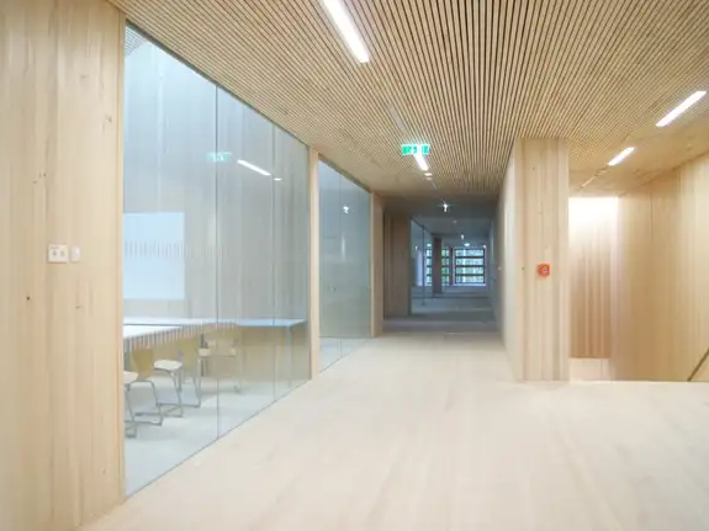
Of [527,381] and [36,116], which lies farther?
[527,381]

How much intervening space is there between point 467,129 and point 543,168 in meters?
1.26

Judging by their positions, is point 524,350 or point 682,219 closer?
point 524,350

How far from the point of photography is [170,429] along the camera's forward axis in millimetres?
4768

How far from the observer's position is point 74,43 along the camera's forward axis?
3538 mm

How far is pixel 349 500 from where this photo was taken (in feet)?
13.3

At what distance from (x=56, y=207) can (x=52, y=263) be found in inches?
11.2

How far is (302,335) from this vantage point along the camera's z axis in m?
8.19

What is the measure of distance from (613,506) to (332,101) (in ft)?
13.5

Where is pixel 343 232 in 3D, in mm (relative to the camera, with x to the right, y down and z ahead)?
(-182, -545, 10805)

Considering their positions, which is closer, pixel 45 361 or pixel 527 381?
pixel 45 361

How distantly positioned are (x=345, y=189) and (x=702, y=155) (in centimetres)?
537

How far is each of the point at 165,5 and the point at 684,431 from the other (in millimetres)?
5300

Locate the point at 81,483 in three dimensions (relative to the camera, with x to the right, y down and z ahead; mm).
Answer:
(-1468, 1176, 3555)

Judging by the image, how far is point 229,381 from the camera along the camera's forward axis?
5.85 m

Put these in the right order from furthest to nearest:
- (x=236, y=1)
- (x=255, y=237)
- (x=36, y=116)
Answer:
(x=255, y=237)
(x=236, y=1)
(x=36, y=116)

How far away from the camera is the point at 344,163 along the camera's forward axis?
993 centimetres

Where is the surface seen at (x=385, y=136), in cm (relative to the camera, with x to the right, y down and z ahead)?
(36, -153, 779)

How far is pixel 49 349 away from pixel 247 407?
316 cm

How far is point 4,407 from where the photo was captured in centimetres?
300

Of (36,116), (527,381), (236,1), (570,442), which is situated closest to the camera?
(36,116)

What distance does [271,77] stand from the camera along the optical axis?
5.37 m

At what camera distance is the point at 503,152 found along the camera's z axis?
899 cm
